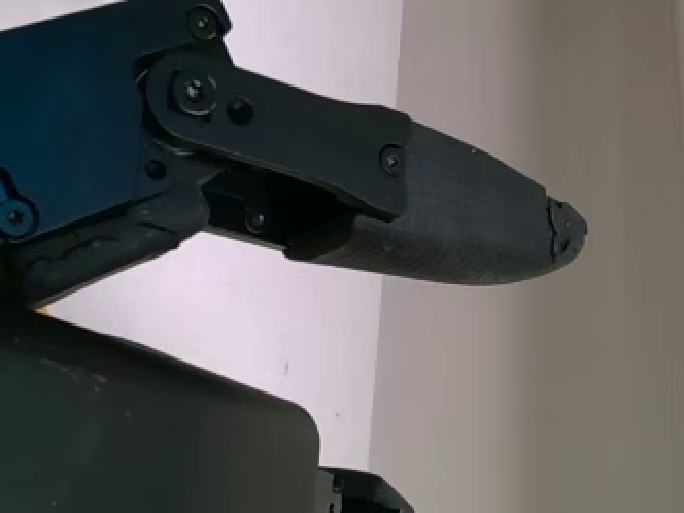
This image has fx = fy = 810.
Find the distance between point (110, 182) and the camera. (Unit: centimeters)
8.3 centimeters or so.
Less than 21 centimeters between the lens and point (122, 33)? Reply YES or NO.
YES
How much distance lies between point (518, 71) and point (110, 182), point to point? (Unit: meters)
It comes to 0.951 meters.
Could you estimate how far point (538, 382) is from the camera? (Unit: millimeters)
875 millimeters.
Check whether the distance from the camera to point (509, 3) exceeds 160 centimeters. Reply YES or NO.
NO
